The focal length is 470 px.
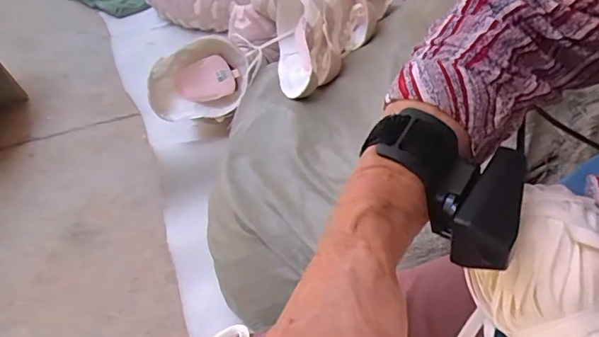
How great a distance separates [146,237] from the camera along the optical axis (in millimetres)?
885

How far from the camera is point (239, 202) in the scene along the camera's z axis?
2.100 ft

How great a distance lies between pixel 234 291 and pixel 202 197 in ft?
0.951

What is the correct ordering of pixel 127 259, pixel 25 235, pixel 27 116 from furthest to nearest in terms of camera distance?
pixel 27 116 → pixel 25 235 → pixel 127 259

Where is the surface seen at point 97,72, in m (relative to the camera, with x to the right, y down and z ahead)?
(-0.608, -0.288, 1.403)

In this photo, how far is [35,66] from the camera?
1.453 meters

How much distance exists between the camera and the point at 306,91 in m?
0.812

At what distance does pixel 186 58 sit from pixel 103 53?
72.9 cm

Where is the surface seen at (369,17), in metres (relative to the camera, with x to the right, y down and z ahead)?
(0.121, -0.261, 0.805)

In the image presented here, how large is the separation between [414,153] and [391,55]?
1.622ft

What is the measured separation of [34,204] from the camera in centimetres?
100.3

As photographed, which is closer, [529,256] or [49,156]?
[529,256]

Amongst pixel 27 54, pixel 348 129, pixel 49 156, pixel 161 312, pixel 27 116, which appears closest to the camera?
pixel 348 129

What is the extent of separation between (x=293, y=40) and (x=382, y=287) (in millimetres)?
811

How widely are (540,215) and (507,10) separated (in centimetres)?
11.9

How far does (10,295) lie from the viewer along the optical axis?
84.3 cm

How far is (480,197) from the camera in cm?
24.3

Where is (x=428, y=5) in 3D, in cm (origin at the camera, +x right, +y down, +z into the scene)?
(19.1, -24.2, 69.1)

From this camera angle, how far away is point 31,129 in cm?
122.5

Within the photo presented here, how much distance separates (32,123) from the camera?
1242mm

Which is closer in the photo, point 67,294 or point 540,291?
point 540,291

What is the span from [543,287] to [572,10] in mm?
150

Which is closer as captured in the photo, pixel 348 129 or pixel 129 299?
pixel 348 129
